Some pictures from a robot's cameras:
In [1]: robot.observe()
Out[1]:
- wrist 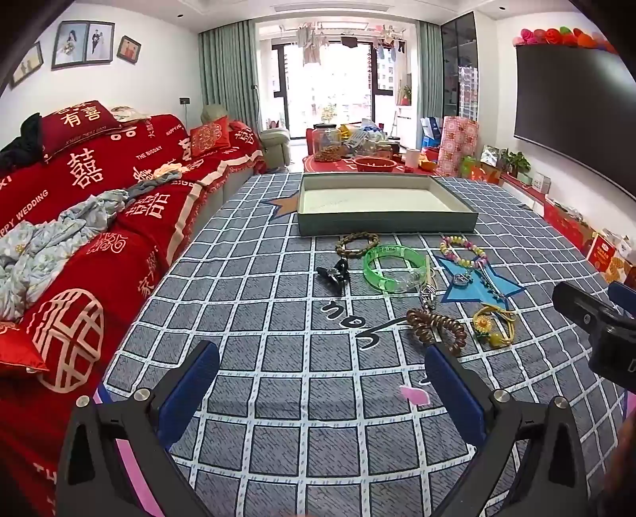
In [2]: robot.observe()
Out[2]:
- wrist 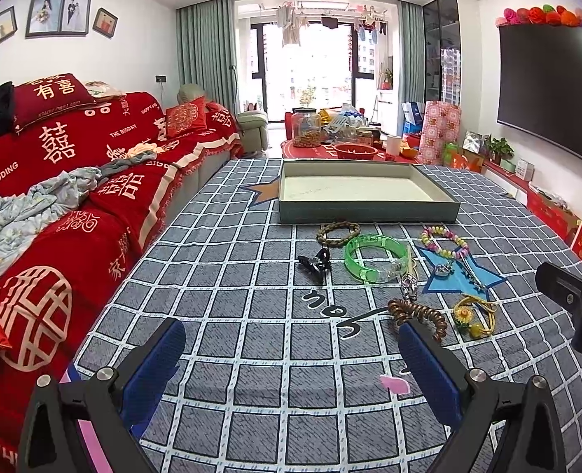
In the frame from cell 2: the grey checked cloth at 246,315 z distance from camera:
224 millimeters
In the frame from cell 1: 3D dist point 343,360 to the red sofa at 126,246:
838 millimeters
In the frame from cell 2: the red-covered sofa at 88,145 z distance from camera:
1114 millimeters
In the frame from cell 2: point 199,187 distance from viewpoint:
1626 millimeters
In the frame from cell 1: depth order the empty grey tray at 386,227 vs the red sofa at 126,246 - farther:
the red sofa
